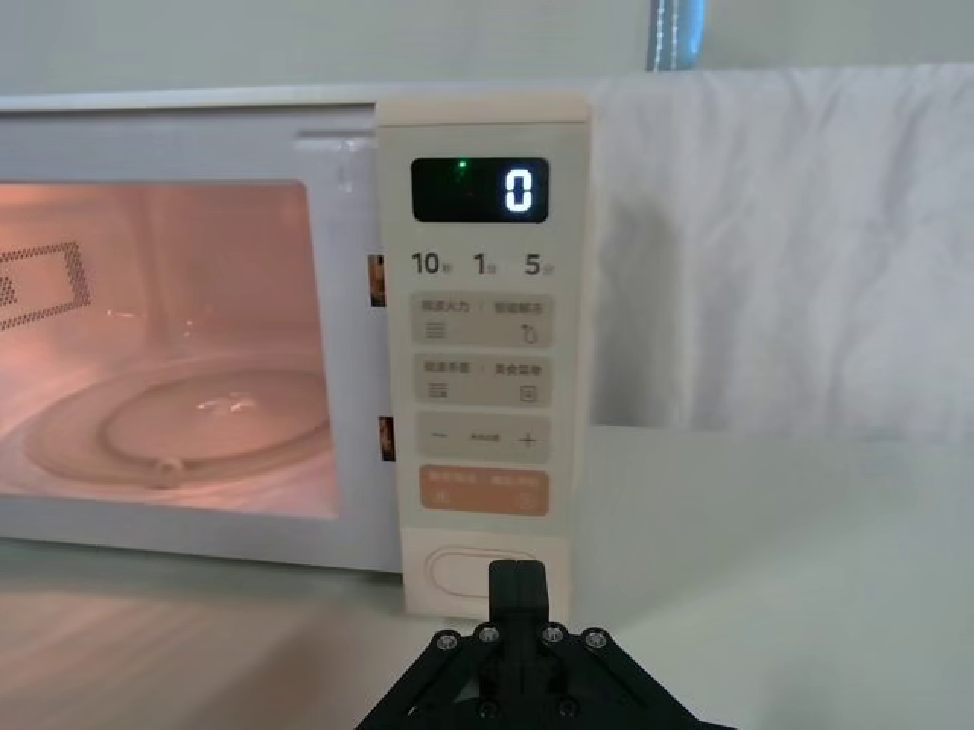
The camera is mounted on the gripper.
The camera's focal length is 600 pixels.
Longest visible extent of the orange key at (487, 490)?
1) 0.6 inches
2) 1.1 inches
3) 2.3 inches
3
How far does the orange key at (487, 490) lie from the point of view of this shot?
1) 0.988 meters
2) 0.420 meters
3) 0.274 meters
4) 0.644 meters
3
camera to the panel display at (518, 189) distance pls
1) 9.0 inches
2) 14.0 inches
1
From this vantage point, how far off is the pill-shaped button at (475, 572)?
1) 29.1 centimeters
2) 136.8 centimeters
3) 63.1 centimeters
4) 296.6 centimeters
1
